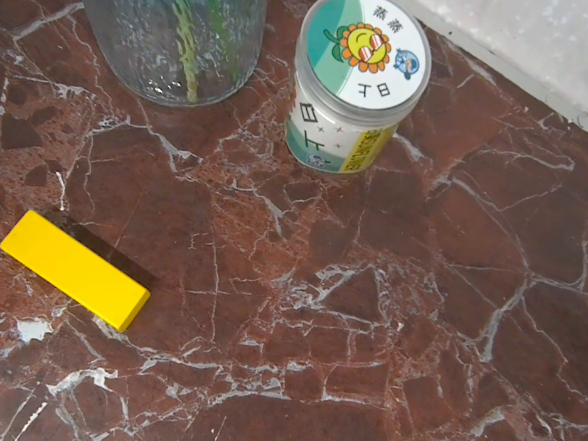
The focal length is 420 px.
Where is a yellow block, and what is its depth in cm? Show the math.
Pixel: (85, 277)
Endpoints: (14, 227), (137, 312)
Size in the image = √((137 − 14)² + (312 − 227)²) = 150 px
Real size ≈ 9.3 cm
Depth = focal length × real size / size in the image = 420 × 9.3 / 150 = 26.0 cm
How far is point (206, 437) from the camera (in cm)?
28.1
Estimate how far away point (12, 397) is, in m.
0.27
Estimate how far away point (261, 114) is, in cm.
33.4
